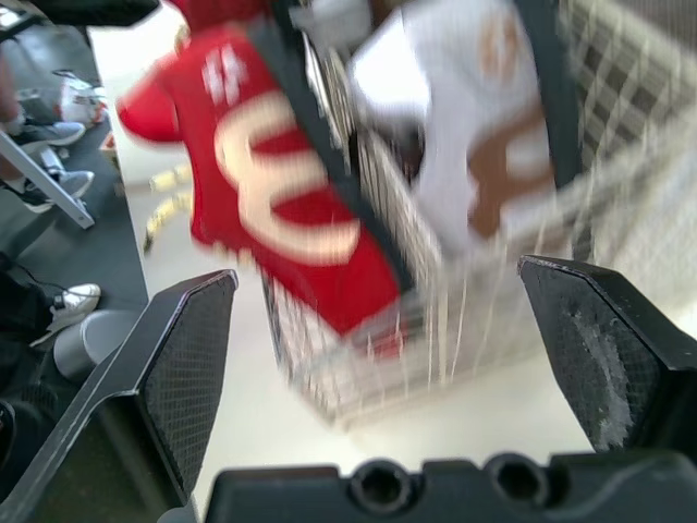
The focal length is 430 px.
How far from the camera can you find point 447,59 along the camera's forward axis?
0.406 feet

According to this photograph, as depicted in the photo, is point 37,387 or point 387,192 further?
point 37,387

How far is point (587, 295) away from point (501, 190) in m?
0.073

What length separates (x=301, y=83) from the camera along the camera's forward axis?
15.4 centimetres

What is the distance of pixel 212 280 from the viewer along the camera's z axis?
0.300 feet

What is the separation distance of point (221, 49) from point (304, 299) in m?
0.101

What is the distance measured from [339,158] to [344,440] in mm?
168

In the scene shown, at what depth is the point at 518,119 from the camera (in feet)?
0.427

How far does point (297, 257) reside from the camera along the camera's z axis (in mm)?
169

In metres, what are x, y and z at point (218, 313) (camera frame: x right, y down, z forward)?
(-0.028, 0.011, 0.092)

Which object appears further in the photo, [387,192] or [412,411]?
[412,411]

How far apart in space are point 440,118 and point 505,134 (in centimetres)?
2.2

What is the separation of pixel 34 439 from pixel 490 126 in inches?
15.68

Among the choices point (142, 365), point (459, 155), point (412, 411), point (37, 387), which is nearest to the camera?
point (142, 365)

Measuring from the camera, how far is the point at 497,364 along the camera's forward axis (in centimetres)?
25.7

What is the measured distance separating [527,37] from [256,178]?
0.321 ft

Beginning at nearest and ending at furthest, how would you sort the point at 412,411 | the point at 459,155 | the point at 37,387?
1. the point at 459,155
2. the point at 412,411
3. the point at 37,387

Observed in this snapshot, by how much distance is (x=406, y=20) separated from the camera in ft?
0.423

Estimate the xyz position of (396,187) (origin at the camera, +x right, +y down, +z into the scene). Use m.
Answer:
(0.017, -0.028, 0.159)

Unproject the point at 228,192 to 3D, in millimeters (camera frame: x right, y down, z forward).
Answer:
(-45, -26, 156)

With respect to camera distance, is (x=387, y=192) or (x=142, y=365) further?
(x=387, y=192)

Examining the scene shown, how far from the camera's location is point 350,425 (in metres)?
0.253

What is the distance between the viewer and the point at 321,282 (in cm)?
17.5
